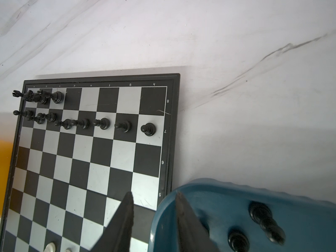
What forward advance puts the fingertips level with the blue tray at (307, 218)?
0.7in

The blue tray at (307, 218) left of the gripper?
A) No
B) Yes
A

